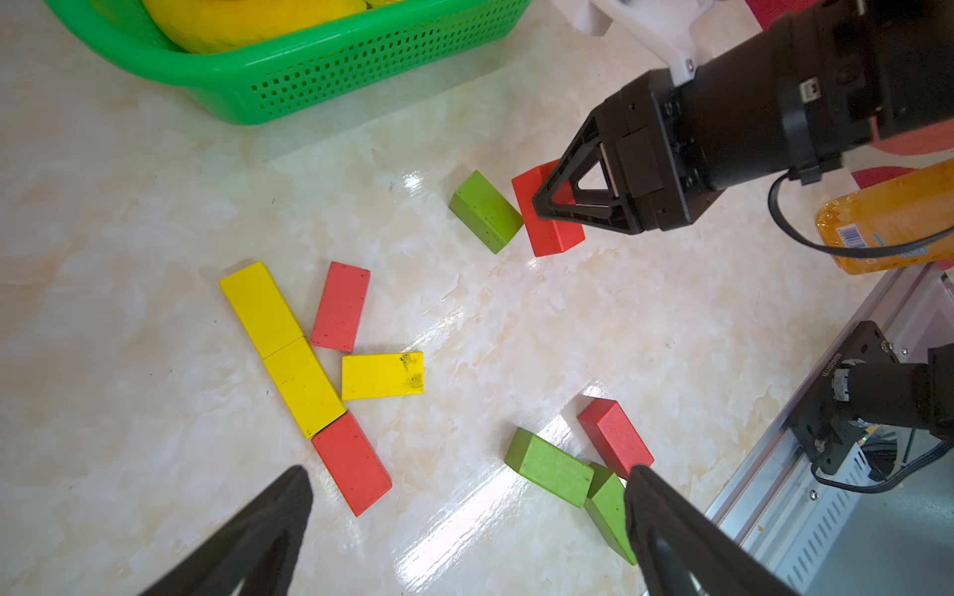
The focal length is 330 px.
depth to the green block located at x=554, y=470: 0.257 m
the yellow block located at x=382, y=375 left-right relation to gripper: Left
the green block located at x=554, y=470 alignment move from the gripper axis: 0.065 m right, 0.143 m down
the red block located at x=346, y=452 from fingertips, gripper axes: 0.087 m left, 0.111 m down, 0.099 m forward
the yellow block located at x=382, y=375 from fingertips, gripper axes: 0.065 m left, 0.076 m down, 0.133 m forward
